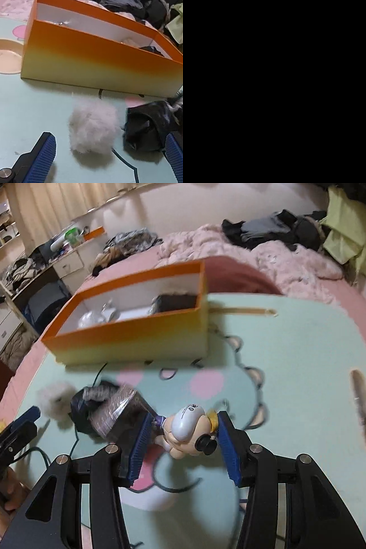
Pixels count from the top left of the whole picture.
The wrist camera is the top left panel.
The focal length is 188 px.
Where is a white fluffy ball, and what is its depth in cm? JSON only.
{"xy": [93, 131], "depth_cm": 12.8}
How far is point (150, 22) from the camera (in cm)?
119.9
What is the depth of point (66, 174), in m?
0.124
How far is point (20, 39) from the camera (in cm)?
24.0
